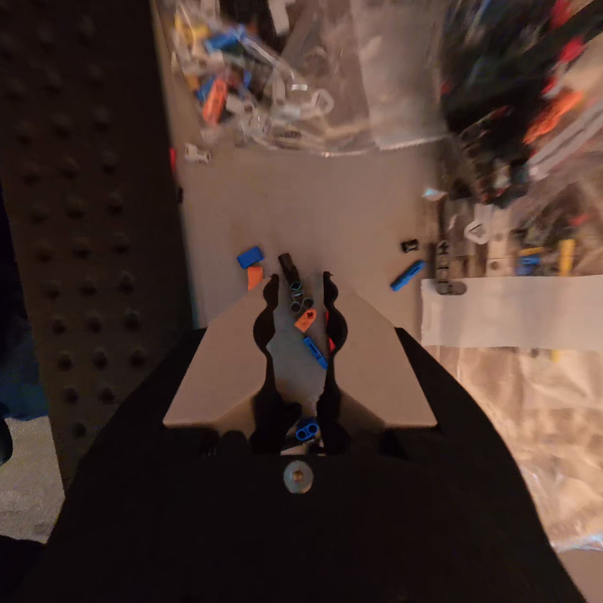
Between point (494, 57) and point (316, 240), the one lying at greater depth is point (316, 240).
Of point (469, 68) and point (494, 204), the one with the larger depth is point (494, 204).
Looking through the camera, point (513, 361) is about 15 cm away.
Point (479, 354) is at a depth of 15 cm.
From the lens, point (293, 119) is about 14 cm away.
